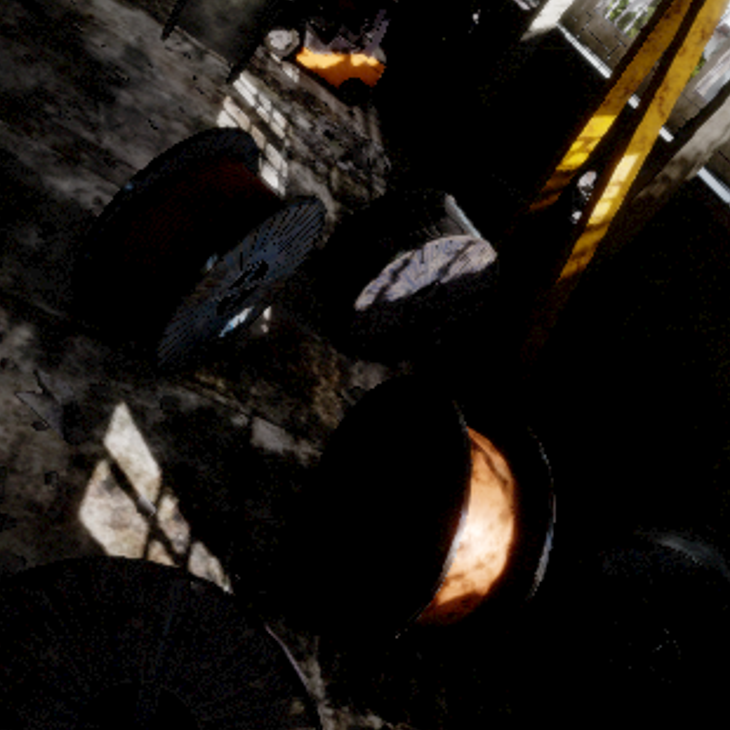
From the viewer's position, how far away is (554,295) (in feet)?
33.5

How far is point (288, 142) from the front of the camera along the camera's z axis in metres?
13.4

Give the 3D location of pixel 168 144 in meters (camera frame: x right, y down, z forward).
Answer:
(-2.54, -2.92, 10.54)

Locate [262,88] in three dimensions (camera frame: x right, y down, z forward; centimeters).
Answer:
(-182, -514, 1459)

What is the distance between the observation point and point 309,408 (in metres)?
8.07

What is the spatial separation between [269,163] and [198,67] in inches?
100

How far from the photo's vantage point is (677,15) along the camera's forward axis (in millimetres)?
9573

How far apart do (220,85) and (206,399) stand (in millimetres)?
7964

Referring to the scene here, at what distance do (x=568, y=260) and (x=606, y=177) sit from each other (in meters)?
1.17

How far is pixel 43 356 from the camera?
6443mm

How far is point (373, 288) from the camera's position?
8470 millimetres

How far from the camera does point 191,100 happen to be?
1213 cm

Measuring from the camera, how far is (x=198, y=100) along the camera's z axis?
12.3 m

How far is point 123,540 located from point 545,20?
16.5 m

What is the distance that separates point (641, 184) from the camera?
35.4 ft

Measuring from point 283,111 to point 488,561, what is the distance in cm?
1115

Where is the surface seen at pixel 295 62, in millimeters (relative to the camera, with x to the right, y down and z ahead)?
(-1429, -6679, 17246)
